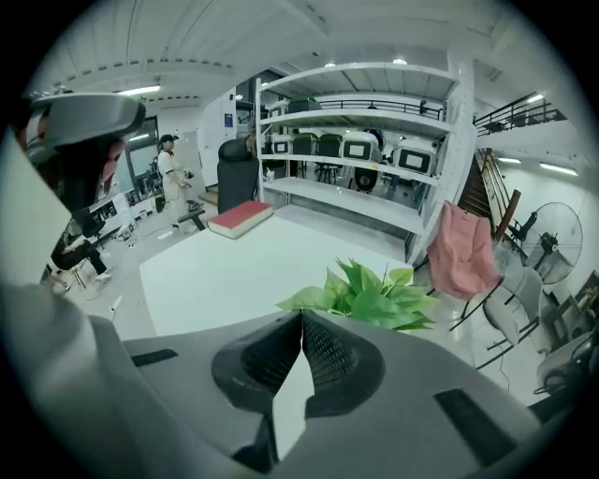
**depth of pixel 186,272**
36.4 cm

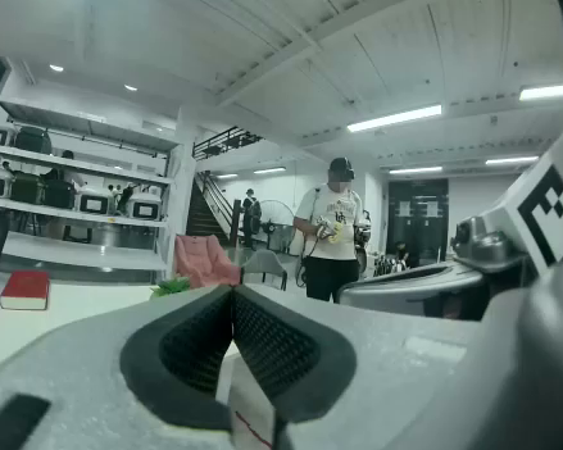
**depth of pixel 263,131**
315.8 cm

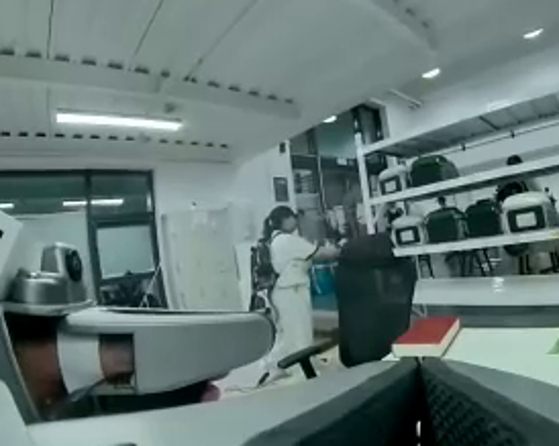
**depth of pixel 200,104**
359.2 cm

